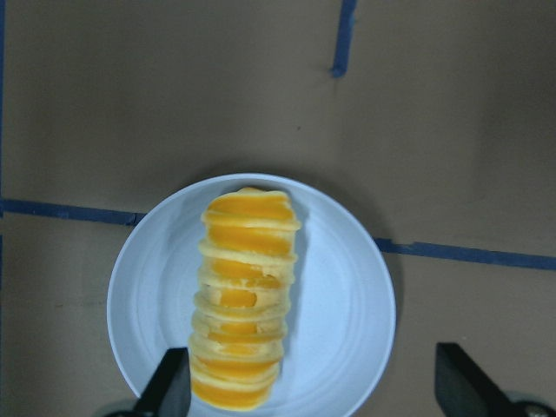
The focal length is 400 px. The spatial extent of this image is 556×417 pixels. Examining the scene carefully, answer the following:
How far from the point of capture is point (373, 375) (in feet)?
0.922

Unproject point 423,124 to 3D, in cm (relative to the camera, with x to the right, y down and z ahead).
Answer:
(9.8, -5.7, 28.2)

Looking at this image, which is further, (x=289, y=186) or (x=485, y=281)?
(x=485, y=281)

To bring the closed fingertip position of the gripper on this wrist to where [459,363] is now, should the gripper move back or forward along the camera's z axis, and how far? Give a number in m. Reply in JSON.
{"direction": "back", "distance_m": 0.032}

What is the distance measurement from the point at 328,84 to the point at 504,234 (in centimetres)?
16.6

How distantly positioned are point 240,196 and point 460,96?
16.7 cm

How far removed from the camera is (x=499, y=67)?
27.5 cm

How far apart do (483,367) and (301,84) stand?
0.249 m

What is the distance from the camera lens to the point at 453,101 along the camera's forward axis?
279mm

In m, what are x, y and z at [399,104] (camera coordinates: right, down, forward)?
(0.081, -0.071, 0.280)

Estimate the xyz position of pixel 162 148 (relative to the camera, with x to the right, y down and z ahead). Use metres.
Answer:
(-0.087, -0.042, 0.290)

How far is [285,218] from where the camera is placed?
0.262 m

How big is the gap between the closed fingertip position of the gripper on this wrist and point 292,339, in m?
0.147

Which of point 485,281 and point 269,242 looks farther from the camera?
point 485,281

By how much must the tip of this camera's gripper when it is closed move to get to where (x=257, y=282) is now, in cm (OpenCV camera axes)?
(-2.7, -1.2, 9.3)

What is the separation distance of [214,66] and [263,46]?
0.122ft

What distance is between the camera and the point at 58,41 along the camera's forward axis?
0.282m

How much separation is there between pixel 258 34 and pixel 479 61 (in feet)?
0.501

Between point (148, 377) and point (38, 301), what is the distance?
104 mm

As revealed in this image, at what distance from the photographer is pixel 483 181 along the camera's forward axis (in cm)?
28.5

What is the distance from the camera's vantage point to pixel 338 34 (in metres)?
0.276

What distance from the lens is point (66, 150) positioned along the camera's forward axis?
291mm

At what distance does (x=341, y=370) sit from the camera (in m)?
0.295

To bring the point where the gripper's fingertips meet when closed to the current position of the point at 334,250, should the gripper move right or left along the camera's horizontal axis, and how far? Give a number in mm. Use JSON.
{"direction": "right", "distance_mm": 26}

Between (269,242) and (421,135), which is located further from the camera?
(421,135)
